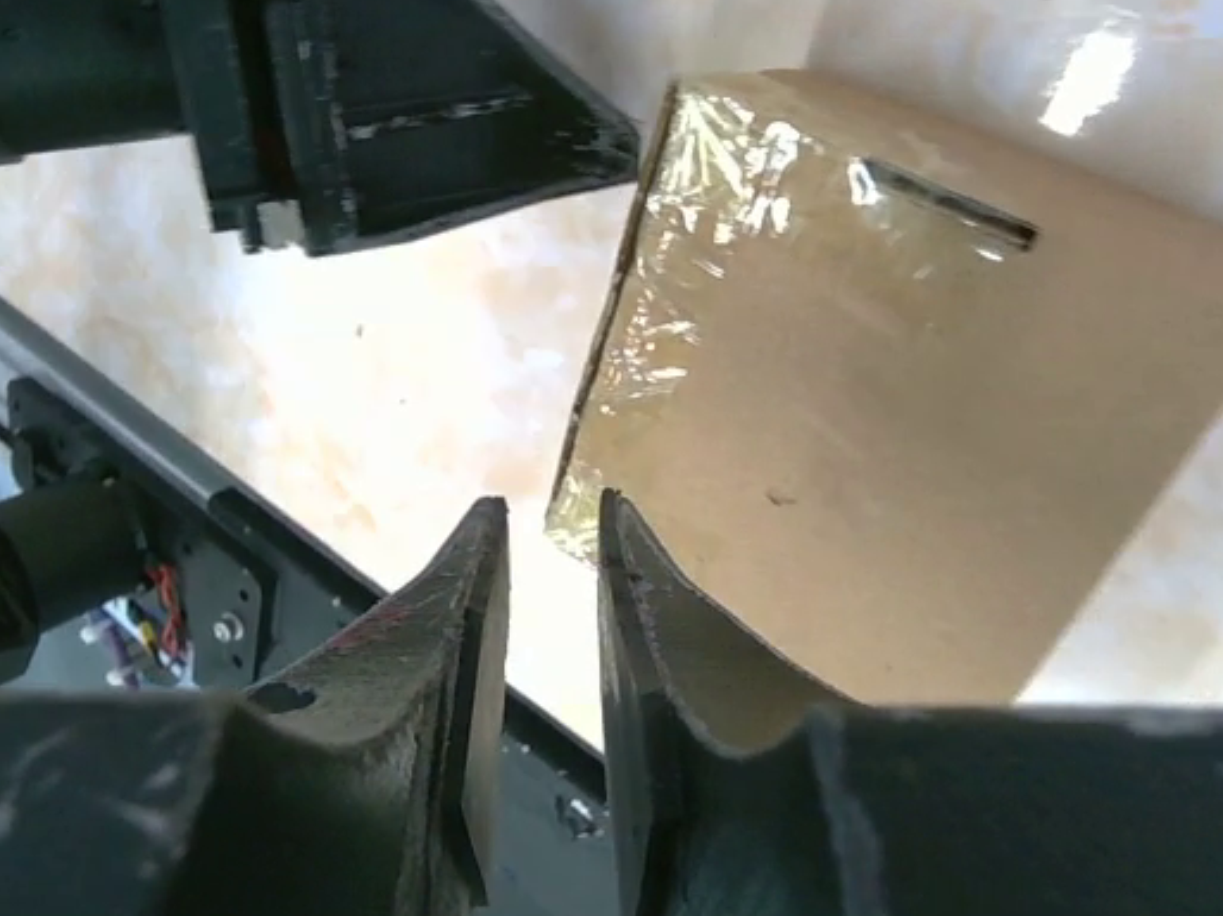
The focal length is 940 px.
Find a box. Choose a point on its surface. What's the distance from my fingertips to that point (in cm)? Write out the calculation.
Where the fingertips would meet: pixel (557, 515), depth: about 14.9 cm
Box: pixel (910, 358), depth: about 16.0 cm
Forward = object depth - fingertip depth = 16.0 - 14.9 = 1.1 cm
Right of the fingertips: about 6.0 cm
Down from the fingertips: about -2.5 cm
Total distance = sqrt(forward^2 + right^2 + down^2) = sqrt(1.1^2 + 6.0^2 + (-2.5)^2) = 6.6 cm
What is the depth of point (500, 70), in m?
0.20
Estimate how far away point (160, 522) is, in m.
0.42
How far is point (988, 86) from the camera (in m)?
0.20
